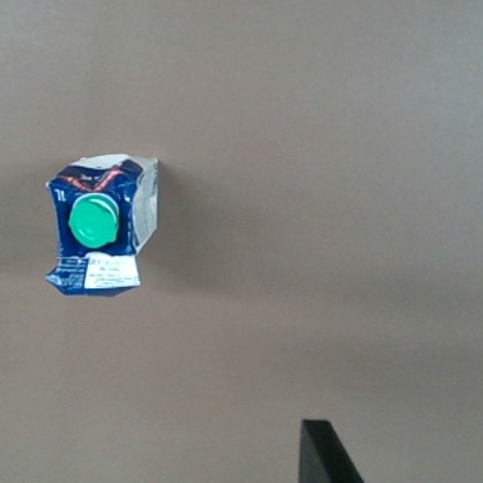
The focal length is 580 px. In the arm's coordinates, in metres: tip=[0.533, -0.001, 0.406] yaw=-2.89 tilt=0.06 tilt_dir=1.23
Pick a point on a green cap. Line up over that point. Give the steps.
Green cap: pixel (92, 217)
Going straight down, the gripper lands at: (172, 217)
Offset right in the image ≈ -0.046 m
Offset up in the image ≈ 0.031 m
Image right, in the arm's axes = (cos(yaw), sin(yaw)) = (cos(-2.89), sin(-2.89)) = (-0.969, -0.249)
Image up, in the arm's axes = (-sin(yaw), cos(yaw)) = (0.249, -0.969)
Move = offset right × image right + offset up × image up = -0.046 × (-0.969, -0.249) + 0.031 × (0.249, -0.969) = (0.052, -0.019) m
Target = tip + move = (0.533, -0.001) + (0.052, -0.019) = (0.585, -0.020) m
Length of the move = √(0.052² + (-0.019)²) = 0.055 m
Lined up before moving (within 0.02 m)? 0.055 ≥ 0.02, so no
